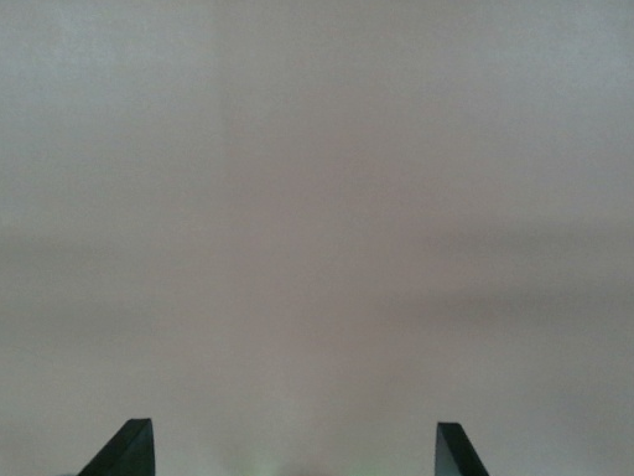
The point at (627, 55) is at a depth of 55 cm.
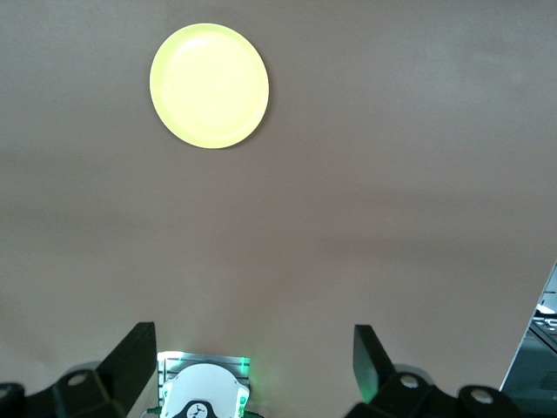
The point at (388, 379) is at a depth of 11 cm.
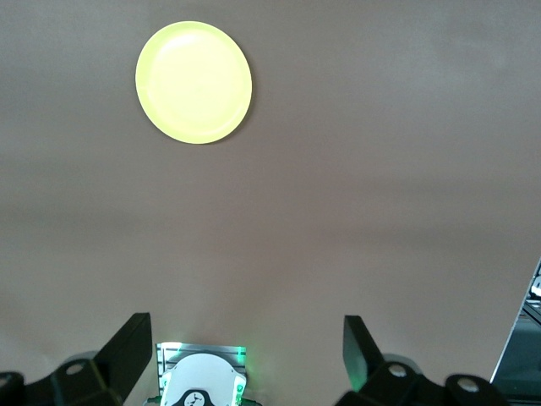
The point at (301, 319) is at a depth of 69 cm.
